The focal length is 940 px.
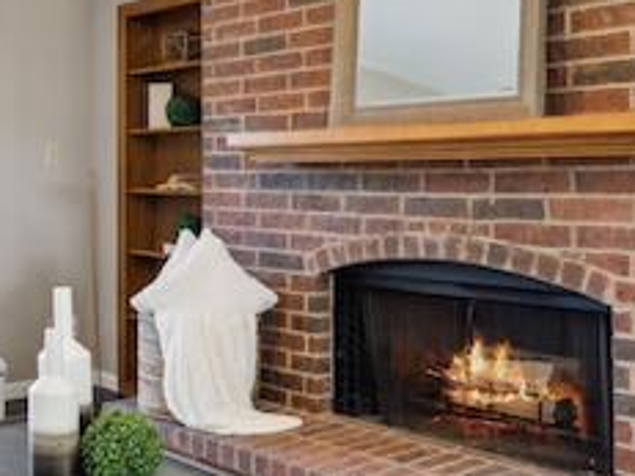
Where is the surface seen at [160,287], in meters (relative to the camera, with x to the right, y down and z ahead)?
(-0.53, 0.17, 3.17)

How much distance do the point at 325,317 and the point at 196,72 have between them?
1.84m

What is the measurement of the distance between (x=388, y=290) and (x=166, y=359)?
772mm

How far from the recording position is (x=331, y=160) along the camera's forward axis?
3118 mm

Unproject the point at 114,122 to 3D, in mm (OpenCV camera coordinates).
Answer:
(-1061, -602, 4800)

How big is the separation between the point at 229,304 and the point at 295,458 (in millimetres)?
569

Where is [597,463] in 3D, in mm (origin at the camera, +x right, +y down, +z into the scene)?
(728, 601, 2798)

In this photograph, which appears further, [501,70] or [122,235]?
[122,235]

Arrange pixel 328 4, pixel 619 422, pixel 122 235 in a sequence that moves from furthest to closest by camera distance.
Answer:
pixel 122 235 > pixel 328 4 > pixel 619 422

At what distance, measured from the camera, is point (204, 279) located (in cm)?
316

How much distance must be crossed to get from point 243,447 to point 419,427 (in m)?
0.61

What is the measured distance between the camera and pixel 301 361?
3346 millimetres

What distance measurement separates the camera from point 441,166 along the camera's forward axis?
293cm

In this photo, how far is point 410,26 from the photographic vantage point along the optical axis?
9.56 ft

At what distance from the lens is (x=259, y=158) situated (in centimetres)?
337

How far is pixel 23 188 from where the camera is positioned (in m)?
4.63

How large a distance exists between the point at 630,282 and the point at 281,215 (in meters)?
1.21

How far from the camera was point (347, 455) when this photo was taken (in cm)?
288

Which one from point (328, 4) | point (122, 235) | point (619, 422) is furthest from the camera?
point (122, 235)

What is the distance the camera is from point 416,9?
290 cm

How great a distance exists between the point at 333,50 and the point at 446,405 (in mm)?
1182

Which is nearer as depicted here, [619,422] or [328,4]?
[619,422]

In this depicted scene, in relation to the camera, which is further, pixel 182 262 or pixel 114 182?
pixel 114 182
